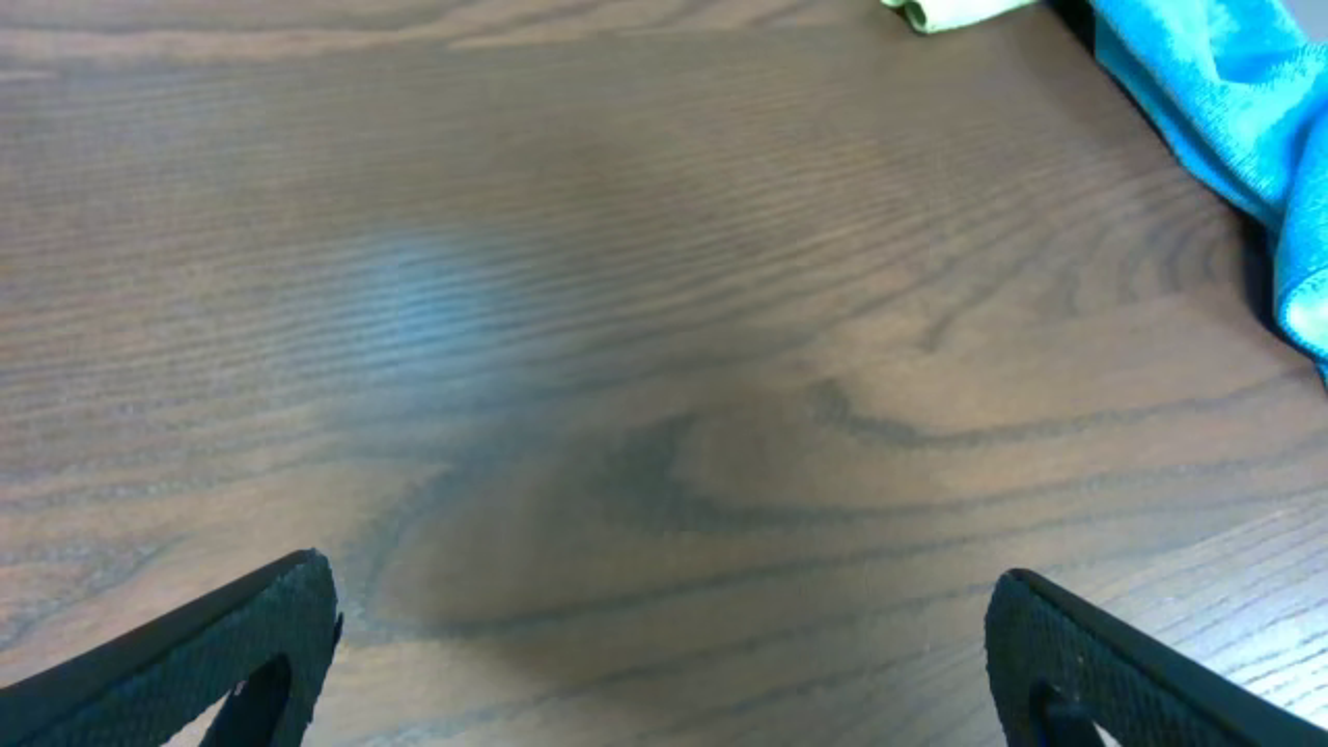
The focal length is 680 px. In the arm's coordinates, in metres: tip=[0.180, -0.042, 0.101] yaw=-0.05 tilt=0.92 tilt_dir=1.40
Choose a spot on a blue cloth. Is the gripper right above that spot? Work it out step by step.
Blue cloth: pixel (1214, 61)
Going straight down, the gripper lands at: (596, 668)
Offset right in the picture ≈ 0.287 m
Offset up in the picture ≈ 0.277 m
Picture right, in the arm's axes = (cos(yaw), sin(yaw)) = (cos(-0.05), sin(-0.05)) = (0.999, -0.050)
Picture up, in the arm's axes = (-sin(yaw), cos(yaw)) = (0.050, 0.999)
Move = offset right * picture right + offset up * picture up = 0.287 * (0.999, -0.050) + 0.277 * (0.050, 0.999) = (0.301, 0.262) m
Target = tip + move = (0.180, -0.042) + (0.301, 0.262) = (0.481, 0.220) m
Length of the move = sqrt(0.301^2 + 0.262^2) = 0.399 m
Lined up (within 0.02 m)? 0.399 >= 0.02, so no
